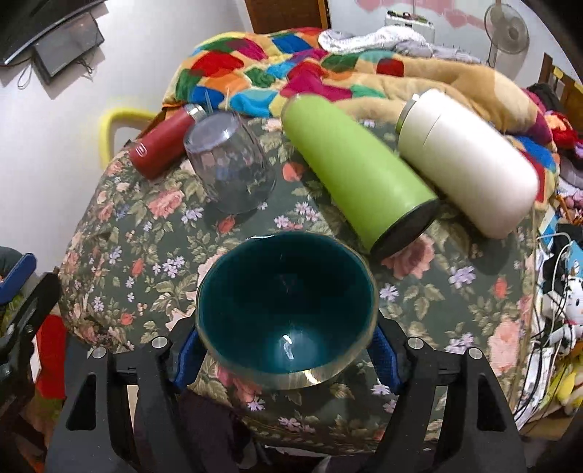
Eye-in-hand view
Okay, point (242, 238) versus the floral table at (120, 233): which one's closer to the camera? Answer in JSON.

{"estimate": "point (242, 238)"}

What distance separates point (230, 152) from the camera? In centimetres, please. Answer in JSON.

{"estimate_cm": 16.8}

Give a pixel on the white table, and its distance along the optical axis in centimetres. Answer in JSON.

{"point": null, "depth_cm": null}

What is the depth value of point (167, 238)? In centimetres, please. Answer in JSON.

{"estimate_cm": 23.2}

